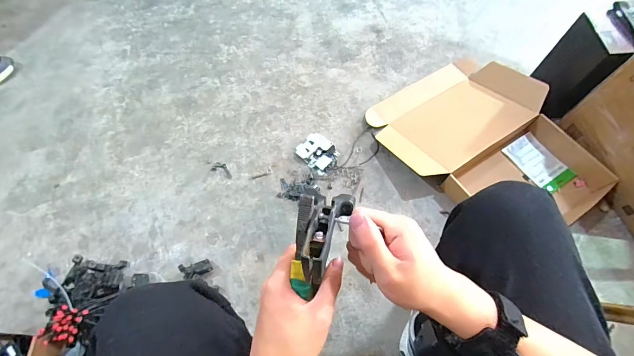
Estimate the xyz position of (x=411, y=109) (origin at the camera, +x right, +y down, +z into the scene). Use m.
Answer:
(0.322, -0.235, 1.059)

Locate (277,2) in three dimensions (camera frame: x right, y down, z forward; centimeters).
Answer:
(-15.8, -70.5, 124.7)

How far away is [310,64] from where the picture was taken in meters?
1.105

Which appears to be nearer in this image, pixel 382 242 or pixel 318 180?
pixel 382 242

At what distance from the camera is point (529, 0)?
1243 mm

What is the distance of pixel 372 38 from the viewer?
45.34 inches

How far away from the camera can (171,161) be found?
961 millimetres

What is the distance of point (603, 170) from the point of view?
2.808ft

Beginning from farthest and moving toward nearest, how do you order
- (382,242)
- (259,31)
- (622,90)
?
(259,31)
(622,90)
(382,242)

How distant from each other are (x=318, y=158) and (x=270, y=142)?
0.170 m

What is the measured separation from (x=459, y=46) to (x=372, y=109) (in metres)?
0.453

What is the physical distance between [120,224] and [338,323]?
2.189 ft

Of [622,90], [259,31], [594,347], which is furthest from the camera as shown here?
[259,31]

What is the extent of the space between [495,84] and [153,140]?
1126 mm

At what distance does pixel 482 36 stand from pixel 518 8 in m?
0.228

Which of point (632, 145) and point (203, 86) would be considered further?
point (203, 86)

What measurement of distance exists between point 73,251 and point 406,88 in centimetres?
112.1

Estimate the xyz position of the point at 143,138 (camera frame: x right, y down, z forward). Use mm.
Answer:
(-564, -128, 1007)

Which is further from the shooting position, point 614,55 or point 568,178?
point 568,178

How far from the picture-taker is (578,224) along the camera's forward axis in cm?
86.6

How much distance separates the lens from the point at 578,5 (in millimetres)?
1191

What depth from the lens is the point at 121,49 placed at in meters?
1.168

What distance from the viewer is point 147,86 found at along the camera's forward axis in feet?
3.587
